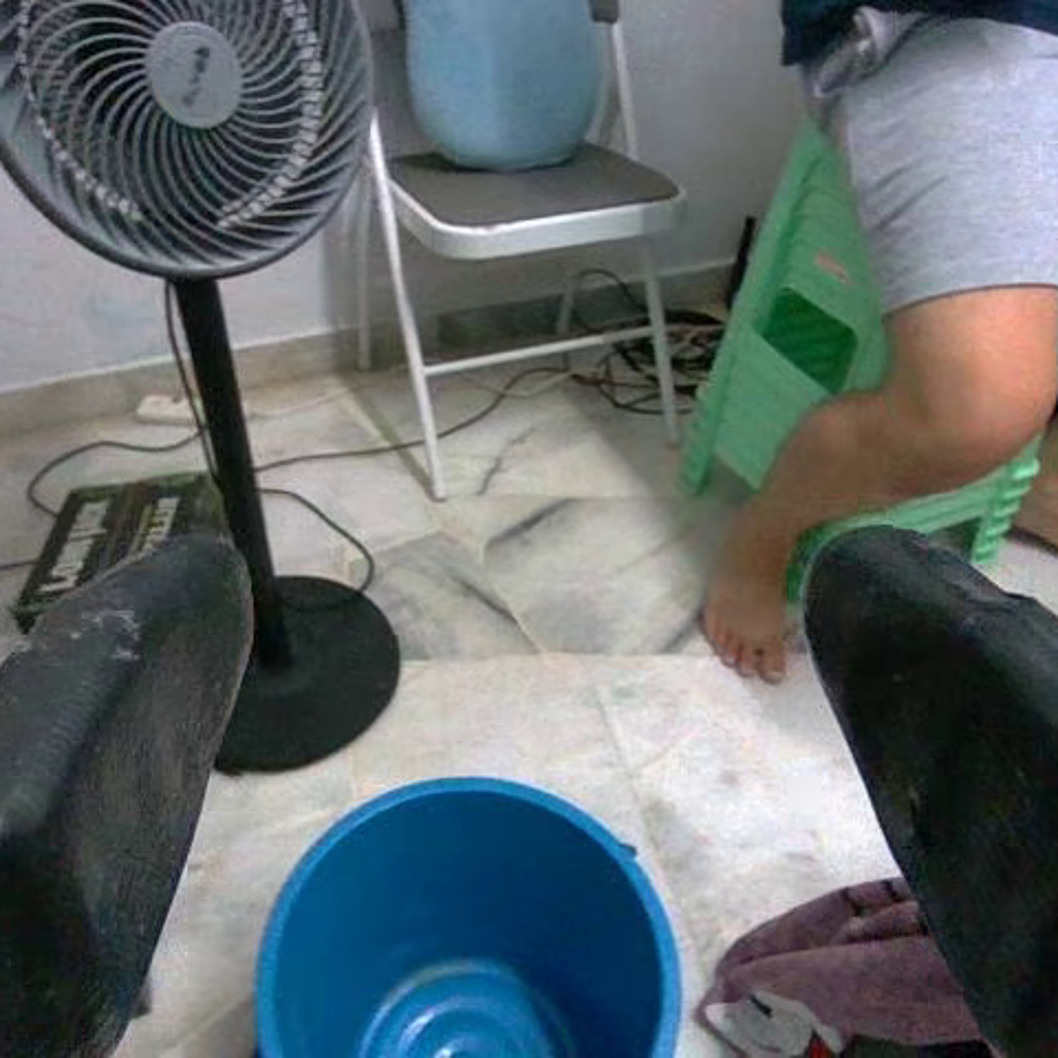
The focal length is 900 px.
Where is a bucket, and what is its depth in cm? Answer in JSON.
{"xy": [492, 970], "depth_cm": 78.5}
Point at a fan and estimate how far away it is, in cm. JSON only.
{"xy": [188, 133], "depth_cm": 59.1}
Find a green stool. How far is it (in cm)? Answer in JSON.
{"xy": [805, 340], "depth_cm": 106.9}
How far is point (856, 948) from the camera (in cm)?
59.8
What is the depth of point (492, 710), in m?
1.012
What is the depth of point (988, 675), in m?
0.070
